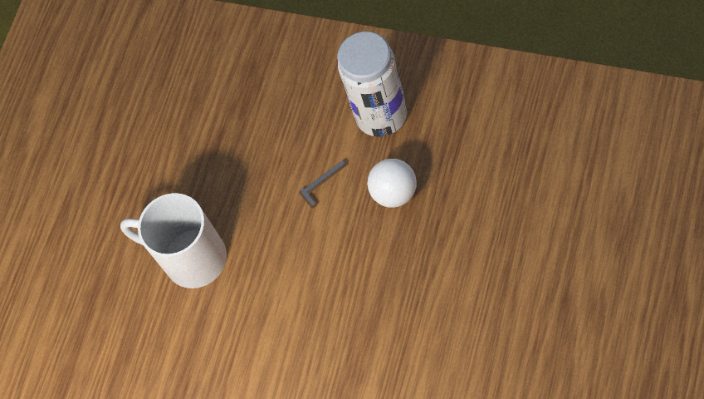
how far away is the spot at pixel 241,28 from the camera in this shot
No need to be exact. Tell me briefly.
Roughly 1.7 meters from the viewpoint.
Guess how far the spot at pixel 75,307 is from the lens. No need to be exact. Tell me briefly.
Estimated at 1.5 meters.
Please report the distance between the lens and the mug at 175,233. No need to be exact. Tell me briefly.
About 1.5 meters.
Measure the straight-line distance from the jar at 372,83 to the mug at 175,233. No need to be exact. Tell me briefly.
About 0.3 meters apart.
